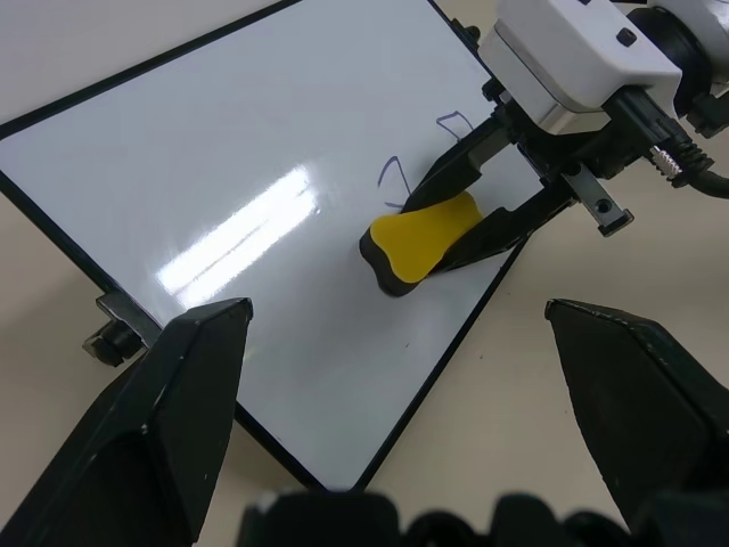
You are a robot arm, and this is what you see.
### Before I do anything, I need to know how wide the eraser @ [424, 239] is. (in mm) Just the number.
29

